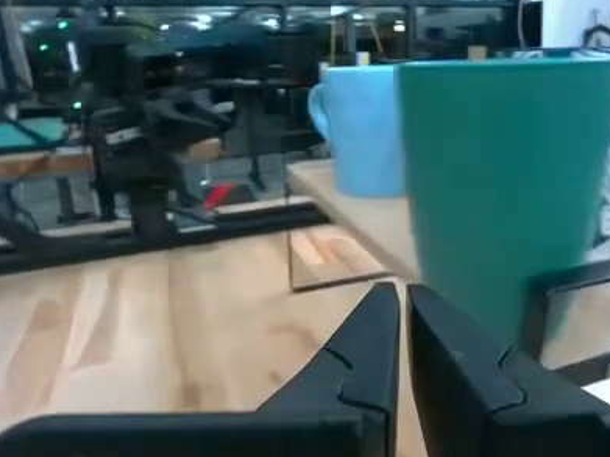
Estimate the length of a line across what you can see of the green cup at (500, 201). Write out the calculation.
Real size ~ 6.4 cm
Opposite edges: (410, 203), (597, 199)
Apparent size = sqrt((597 - 410)**2 + (203 - 199)**2) = 187 px
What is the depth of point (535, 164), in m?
0.158
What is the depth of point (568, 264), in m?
0.174
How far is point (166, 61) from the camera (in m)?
0.583
